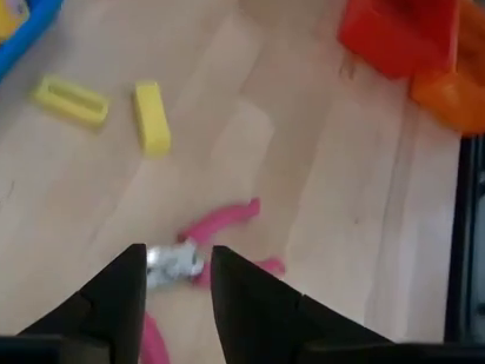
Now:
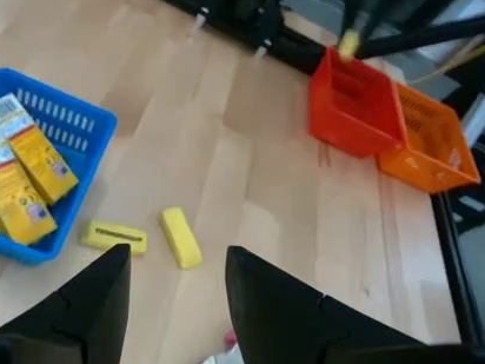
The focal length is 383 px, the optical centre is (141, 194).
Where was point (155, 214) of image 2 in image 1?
[126, 86]
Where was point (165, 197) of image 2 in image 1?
[143, 71]
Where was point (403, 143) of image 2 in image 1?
[447, 63]
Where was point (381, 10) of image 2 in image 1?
out of view
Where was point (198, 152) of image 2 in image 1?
[196, 30]
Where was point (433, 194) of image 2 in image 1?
[466, 137]
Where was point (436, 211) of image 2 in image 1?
[462, 157]
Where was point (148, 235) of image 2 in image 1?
[112, 104]
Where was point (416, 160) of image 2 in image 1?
[457, 89]
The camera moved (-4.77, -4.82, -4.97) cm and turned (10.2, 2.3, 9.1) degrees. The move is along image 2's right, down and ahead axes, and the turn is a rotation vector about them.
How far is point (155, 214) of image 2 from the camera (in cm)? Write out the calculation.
In image 1: (126, 86)
Lens distortion: small
Without the rotation = (126, 86) rotated by (-10.2, -2.3, -9.1) degrees = (100, 161)
Parallax in x = 100 - 155 = -55 px
Pixels from centre = 100 - 141 = -41 px
Depth = (focal length × move right - pixels from centre × move ahead) / parallax = (383 × (-4.77) - (-41) × (-4.97)) / (-55) = (-1826.91 - 203.77) / (-55) = -2030.68 / (-55) = 36.9 cm
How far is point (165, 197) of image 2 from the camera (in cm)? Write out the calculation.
In image 1: (143, 71)
Lens distortion: small
Without the rotation = (143, 71) rotated by (-10.2, -2.3, -9.1) degrees = (114, 145)
Parallax in y = 145 - 197 = -52 px
Pixels from centre = 145 - 194 = -49 px
Depth = (focal length × move down - pixels from centre × move ahead) / parallax = (383 × (-4.82) - (-49) × (-4.97)) / (-52) = (-1846.06 - 243.53) / (-52) = -2089.59 / (-52) = 40.2 cm
